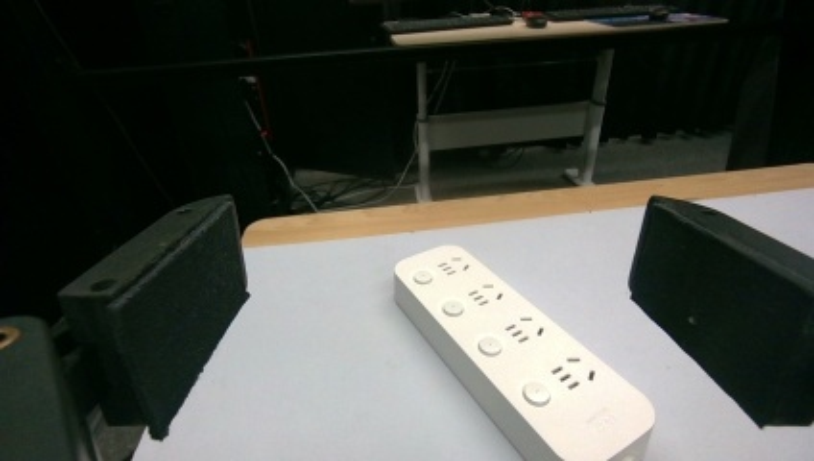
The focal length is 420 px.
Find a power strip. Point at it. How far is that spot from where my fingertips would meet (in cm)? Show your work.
Where the fingertips would meet: at (444, 238), depth ≈ 11.2 cm
Power strip: at (567, 408), depth ≈ 23.2 cm
Forward = object depth - fingertip depth = 23.2 - 11.2 = 12.0 cm
Right of the fingertips ≈ 8.0 cm
Down from the fingertips ≈ 9.7 cm
Straight-line distance = sqrt(forward^2 + right^2 + down^2) = sqrt(12.0^2 + 8.0^2 + 9.7^2) = 17.4 cm
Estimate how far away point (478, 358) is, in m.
0.265
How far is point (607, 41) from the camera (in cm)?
118.1
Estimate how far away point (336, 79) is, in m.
2.050
